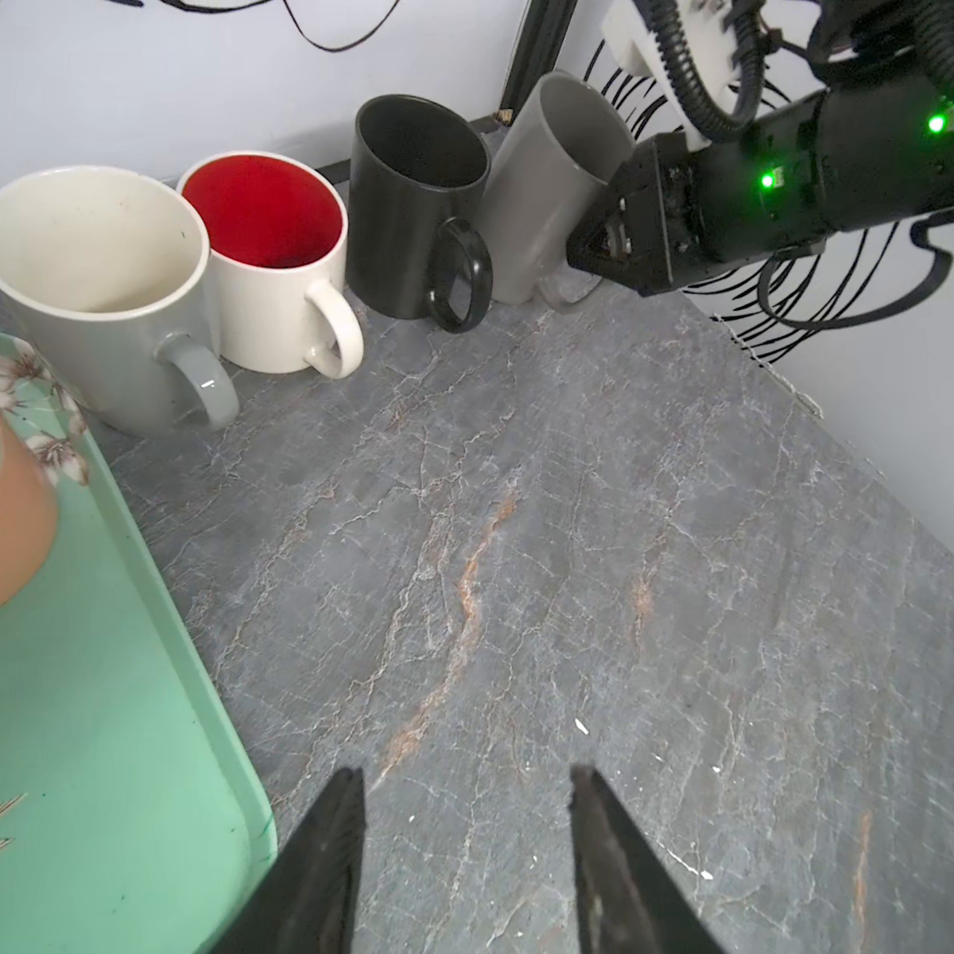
Tell me, which is closer to the gripper's fingertips: the white mug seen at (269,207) or the curved handle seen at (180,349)? the curved handle
Would a straight-line move of 40 cm from the gripper's fingertips be enough to reach the mint green tray seen at (57,707)? (yes/no) yes
